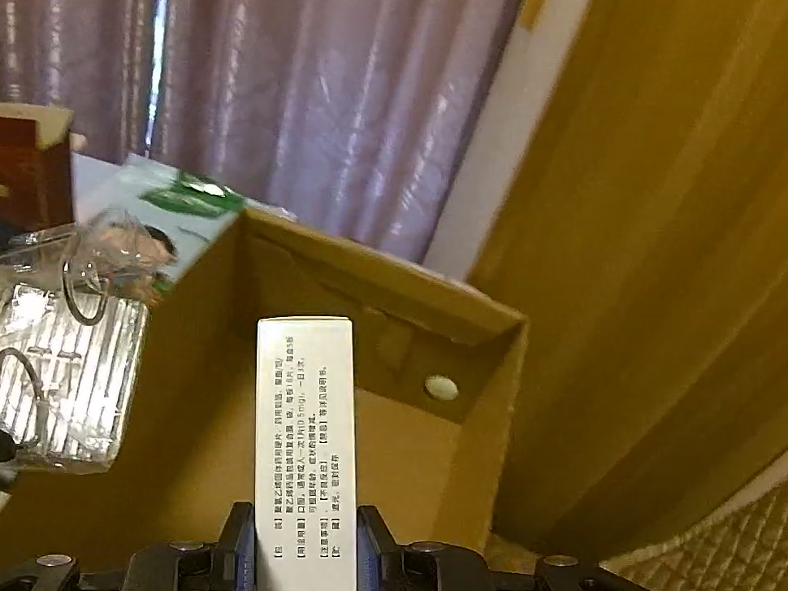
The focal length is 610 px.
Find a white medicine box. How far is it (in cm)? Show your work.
Pixel: (305, 415)
Edges: (253, 502), (357, 502)
Apparent span = 357 − 253 = 104 px
Physical span ≈ 2.2 cm
Distance = focal length × physical span ÷ apparent span = 610 × 2.2 ÷ 104 = 12.9 cm
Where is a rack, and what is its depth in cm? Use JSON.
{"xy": [63, 381], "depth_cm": 18.5}
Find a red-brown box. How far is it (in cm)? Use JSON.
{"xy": [7, 170], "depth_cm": 38.6}
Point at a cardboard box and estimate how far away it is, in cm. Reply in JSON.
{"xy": [389, 316], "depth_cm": 40.7}
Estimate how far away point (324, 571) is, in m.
0.127
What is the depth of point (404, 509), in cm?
41.0
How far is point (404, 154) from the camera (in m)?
1.337
